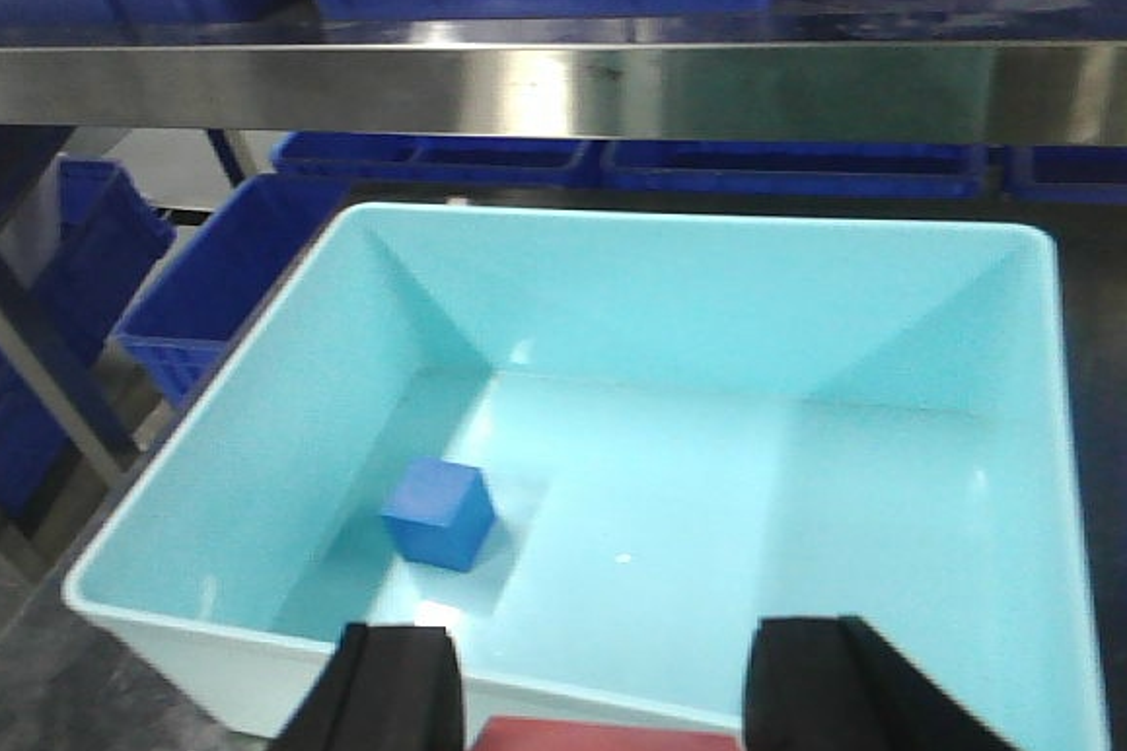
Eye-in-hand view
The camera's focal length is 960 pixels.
Hey, how wide's the blue cube, in centimetres?
About 5.2 cm
Where along the depth axis is the blue cube, counting from the camera, in centimetres?
About 40.8 cm
How far into the scene is the light cyan bin, counting from the camera, in centimetres?
About 30.6 cm
